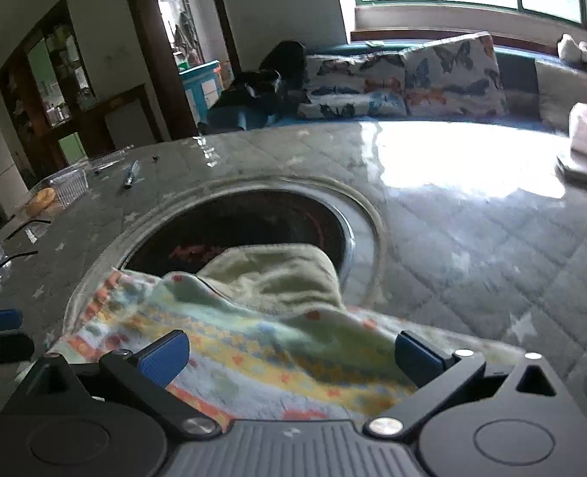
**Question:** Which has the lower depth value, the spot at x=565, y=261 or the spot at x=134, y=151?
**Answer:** In this photo, of the spot at x=565, y=261 and the spot at x=134, y=151, the one closer to the camera is the spot at x=565, y=261.

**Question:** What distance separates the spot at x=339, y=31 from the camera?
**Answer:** From the lens, the spot at x=339, y=31 is about 1.69m away.

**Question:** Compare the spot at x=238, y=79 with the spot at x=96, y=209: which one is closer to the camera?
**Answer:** Of the spot at x=238, y=79 and the spot at x=96, y=209, nearest the camera position is the spot at x=96, y=209.

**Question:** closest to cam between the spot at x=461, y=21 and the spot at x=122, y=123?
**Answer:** The spot at x=461, y=21 and the spot at x=122, y=123 differ in depth, and the closer of them is the spot at x=461, y=21.

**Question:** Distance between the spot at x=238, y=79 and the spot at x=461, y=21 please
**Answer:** The distance from the spot at x=238, y=79 to the spot at x=461, y=21 is 1.77m.

